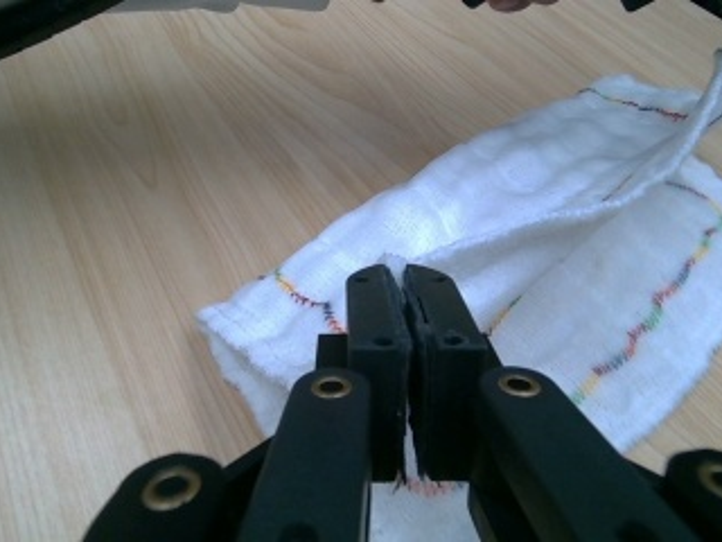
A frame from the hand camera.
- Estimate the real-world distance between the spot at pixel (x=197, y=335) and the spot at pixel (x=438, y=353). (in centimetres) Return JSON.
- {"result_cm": 13.5}
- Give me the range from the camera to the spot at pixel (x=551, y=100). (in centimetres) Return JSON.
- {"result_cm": 31.0}
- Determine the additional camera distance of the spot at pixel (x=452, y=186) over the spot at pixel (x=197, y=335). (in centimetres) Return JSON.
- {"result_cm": 4.5}
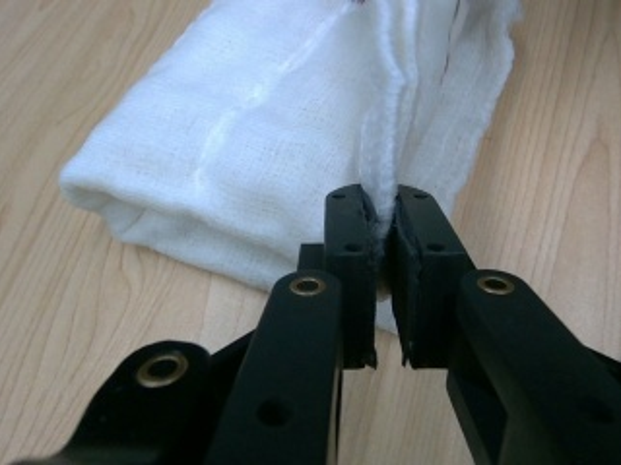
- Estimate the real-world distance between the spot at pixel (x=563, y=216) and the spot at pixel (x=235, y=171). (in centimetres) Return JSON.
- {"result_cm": 11.0}
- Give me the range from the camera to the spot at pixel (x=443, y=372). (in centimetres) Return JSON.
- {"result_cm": 12.6}
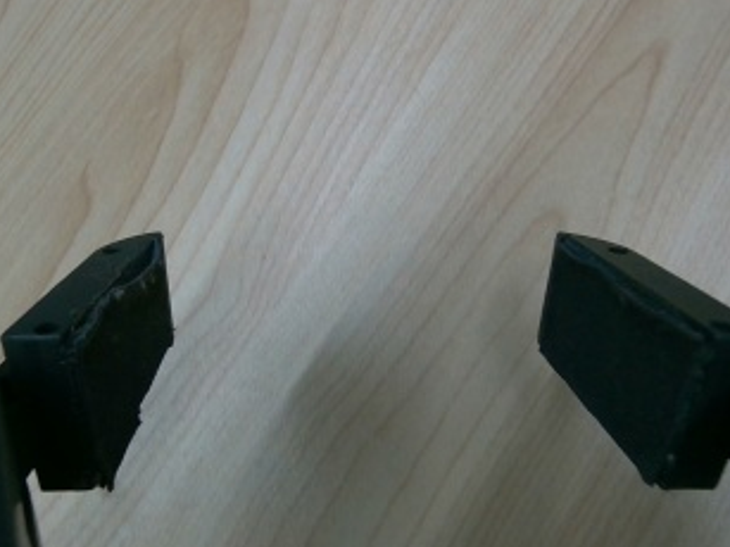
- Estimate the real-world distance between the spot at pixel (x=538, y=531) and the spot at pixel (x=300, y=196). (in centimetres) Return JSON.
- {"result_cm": 9.5}
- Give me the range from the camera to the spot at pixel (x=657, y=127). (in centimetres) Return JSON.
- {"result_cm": 12.5}
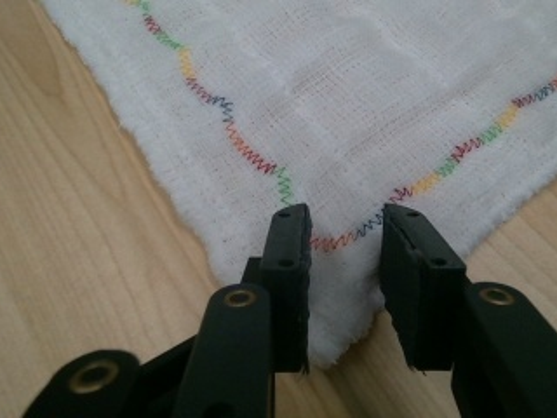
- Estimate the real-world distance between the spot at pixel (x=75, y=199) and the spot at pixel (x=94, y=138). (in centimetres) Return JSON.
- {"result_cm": 2.3}
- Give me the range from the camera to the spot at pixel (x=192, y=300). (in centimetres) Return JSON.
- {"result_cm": 11.1}
